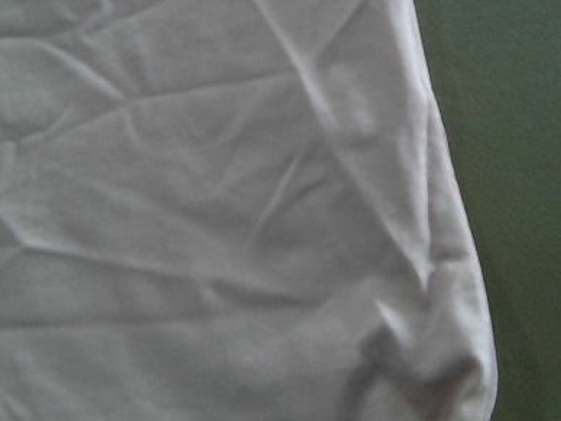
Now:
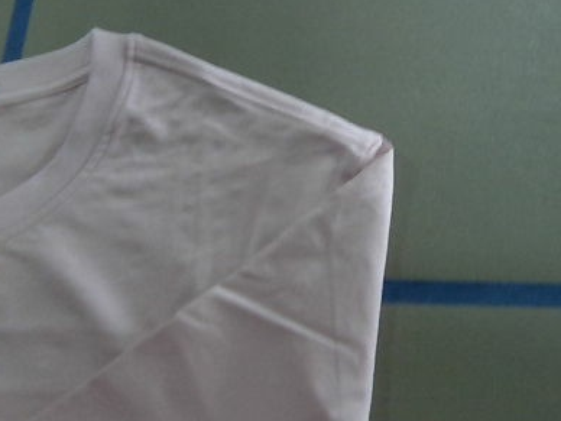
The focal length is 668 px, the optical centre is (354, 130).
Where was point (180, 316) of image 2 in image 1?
out of view
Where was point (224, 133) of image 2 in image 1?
out of view
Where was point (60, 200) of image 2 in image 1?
out of view
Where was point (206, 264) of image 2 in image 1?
out of view
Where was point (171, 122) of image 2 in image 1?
out of view
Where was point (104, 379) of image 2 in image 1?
out of view
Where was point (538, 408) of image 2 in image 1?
out of view
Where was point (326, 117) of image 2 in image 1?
out of view
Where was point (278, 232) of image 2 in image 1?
out of view
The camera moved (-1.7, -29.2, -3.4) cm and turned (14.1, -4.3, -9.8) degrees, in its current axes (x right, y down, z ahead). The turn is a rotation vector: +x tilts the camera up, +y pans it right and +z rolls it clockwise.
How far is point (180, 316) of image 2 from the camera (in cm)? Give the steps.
In image 1: out of view, so can't triangulate
Depth ≈ 28.5 cm
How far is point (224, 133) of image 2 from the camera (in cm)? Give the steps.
In image 1: out of view, so can't triangulate
Depth ≈ 31.4 cm
